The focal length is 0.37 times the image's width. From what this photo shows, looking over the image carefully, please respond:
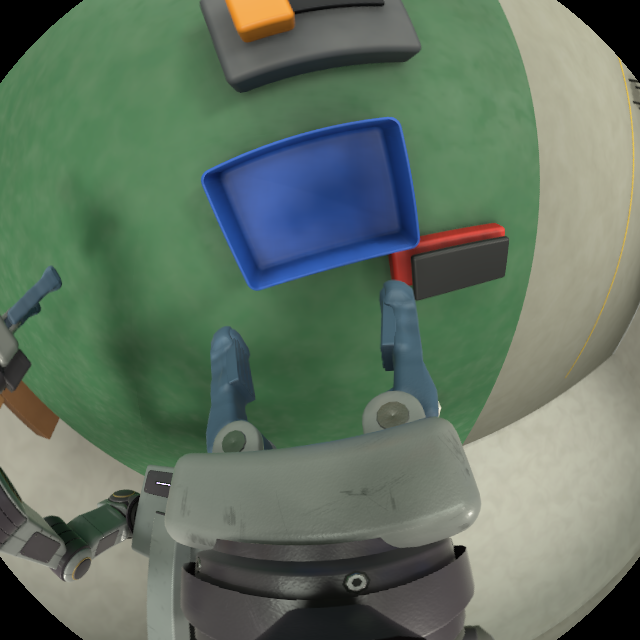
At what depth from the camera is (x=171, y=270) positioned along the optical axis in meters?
0.265

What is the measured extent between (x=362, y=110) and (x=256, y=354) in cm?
35.5

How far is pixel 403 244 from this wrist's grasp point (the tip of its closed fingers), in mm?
158

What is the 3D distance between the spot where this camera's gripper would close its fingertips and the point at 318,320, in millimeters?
208

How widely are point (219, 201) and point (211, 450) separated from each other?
21.1 cm

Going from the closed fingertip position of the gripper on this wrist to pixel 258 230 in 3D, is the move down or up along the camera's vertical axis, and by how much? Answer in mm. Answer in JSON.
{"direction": "up", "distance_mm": 99}

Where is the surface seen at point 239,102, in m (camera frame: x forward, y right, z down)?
(0.159, -0.080, -0.216)

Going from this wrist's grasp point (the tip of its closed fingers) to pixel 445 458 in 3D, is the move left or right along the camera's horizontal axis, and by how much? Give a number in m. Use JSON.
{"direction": "right", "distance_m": 0.029}

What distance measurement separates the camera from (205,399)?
1.426 feet

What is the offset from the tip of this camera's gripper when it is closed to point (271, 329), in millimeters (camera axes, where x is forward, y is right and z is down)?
(212, -63, 13)

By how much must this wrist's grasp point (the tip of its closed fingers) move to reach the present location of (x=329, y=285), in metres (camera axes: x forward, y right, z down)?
(0.175, 0.017, -0.043)

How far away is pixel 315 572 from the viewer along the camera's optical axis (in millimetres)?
21

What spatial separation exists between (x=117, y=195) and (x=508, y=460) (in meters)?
5.008

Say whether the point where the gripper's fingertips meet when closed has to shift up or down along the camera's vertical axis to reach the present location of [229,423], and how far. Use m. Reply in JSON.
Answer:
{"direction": "down", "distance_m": 0.036}

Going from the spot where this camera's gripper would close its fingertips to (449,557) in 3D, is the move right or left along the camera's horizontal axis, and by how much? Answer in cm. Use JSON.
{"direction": "right", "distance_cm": 3.1}

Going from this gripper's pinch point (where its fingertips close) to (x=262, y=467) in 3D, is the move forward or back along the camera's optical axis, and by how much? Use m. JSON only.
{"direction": "back", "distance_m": 0.079}

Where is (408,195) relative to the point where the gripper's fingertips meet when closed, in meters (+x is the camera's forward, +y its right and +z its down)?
(0.073, 0.090, -0.118)

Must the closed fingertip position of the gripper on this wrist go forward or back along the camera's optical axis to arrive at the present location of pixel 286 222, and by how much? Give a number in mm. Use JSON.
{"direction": "forward", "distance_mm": 120}

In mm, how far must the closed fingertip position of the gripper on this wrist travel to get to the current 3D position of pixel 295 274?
125

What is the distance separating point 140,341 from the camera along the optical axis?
1.092 ft
